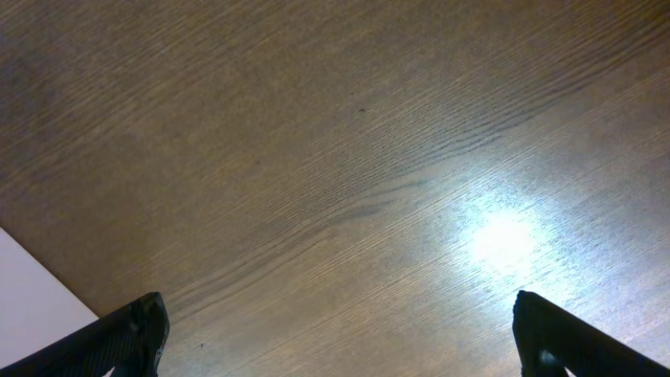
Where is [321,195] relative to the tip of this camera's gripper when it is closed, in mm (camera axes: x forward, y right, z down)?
(204, -9, -28)

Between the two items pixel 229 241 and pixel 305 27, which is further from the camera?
pixel 229 241

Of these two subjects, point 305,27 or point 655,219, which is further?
point 655,219

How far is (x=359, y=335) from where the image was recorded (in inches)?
13.25

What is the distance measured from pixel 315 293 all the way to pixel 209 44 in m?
0.233

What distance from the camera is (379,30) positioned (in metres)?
0.270

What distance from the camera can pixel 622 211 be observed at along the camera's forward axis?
0.328m

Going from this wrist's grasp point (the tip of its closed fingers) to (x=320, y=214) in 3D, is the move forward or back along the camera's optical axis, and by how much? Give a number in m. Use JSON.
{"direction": "forward", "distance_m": 0.208}

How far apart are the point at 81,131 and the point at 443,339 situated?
382 mm

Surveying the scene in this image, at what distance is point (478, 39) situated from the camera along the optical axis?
10.95 inches

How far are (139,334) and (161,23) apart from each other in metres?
0.251

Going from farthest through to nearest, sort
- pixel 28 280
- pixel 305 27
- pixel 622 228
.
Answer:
pixel 622 228 > pixel 28 280 > pixel 305 27

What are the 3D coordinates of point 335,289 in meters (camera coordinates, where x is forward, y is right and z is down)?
(0.322, 0.003, 0.097)

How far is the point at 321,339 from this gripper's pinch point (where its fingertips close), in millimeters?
266

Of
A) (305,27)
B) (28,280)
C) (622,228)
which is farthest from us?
(622,228)

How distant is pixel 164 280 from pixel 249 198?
0.360 feet

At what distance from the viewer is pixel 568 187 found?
1.040 ft

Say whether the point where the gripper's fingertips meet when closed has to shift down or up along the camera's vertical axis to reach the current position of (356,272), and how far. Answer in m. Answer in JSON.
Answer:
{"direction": "down", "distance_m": 0.046}

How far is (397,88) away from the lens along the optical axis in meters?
0.282

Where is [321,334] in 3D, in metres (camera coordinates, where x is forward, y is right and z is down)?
(0.332, -0.010, 0.145)

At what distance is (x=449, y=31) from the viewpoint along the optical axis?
10.82 inches

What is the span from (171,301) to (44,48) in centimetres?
22.7

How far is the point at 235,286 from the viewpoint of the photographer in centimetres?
31.2

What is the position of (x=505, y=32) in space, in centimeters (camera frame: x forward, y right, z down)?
(27.8, 14.3, -12.7)

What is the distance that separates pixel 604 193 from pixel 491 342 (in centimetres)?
18.6

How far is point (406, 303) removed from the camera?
332 mm

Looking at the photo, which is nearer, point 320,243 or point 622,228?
point 320,243
